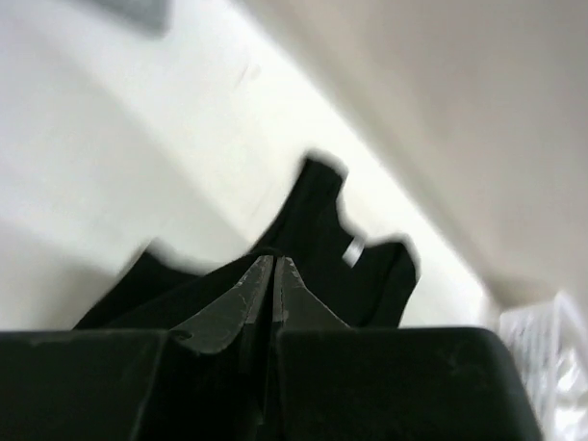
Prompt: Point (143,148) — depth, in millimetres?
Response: 303 mm.

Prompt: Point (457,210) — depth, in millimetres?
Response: 585 mm.

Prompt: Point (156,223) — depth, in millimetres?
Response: 302 mm.

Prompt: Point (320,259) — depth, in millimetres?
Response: 417 mm.

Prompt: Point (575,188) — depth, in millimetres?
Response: 465 mm.

